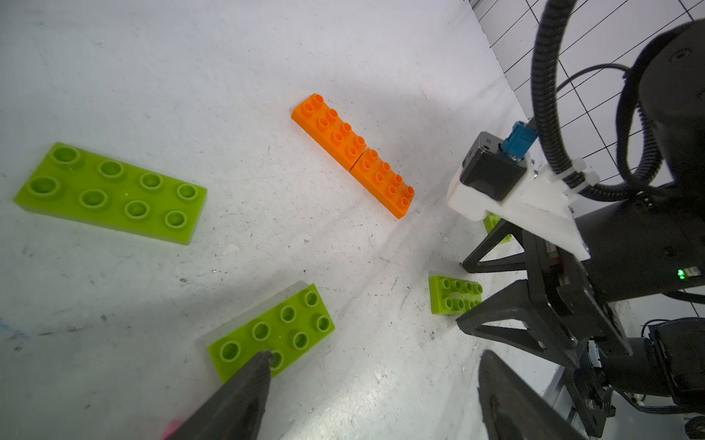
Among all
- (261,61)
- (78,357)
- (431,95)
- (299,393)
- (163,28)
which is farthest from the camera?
(431,95)

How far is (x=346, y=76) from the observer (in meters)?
0.263

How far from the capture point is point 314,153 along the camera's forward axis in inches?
8.14

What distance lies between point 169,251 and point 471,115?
43.7cm

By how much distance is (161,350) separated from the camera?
0.118 meters

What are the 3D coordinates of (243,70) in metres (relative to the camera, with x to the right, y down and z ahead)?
(-0.093, -0.110, 0.195)

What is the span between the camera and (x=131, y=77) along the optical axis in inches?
5.87

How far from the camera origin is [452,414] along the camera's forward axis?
0.651 feet

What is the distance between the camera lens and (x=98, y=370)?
0.105 metres

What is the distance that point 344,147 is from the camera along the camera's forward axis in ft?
0.704

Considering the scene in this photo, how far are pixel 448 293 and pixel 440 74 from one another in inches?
13.12

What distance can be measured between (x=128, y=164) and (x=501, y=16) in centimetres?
83.0

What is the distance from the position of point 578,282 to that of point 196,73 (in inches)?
10.83

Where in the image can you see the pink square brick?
(172, 428)

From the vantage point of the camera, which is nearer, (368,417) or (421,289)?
(368,417)

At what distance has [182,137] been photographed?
0.153m

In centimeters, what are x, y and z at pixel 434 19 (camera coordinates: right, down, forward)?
(13.7, -35.2, 46.3)

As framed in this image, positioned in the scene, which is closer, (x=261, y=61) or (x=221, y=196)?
(x=221, y=196)
